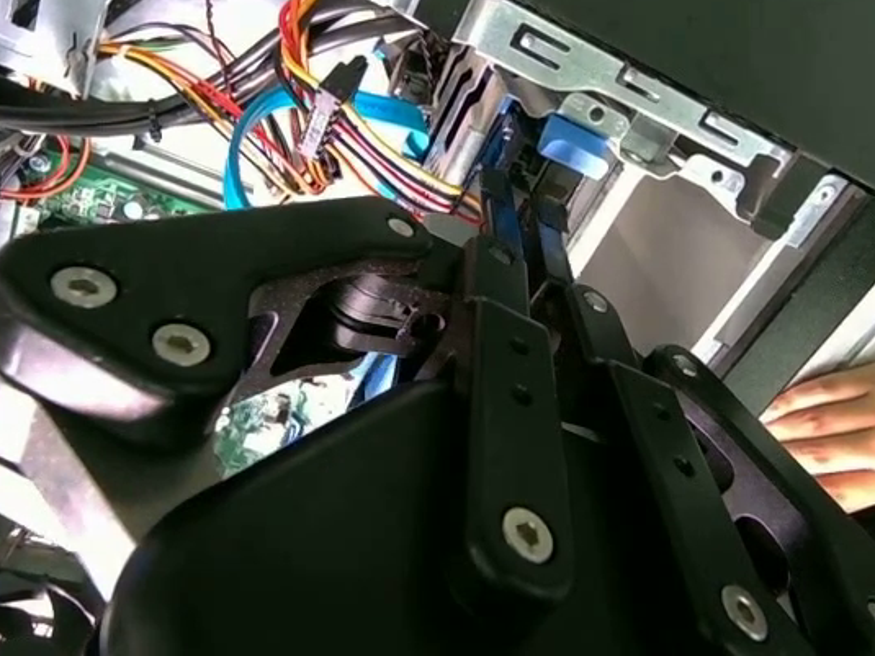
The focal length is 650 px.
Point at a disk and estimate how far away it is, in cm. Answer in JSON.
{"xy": [571, 143], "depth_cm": 15.2}
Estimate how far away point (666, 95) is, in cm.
14.1
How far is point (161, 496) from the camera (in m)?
0.065
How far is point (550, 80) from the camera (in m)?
0.138
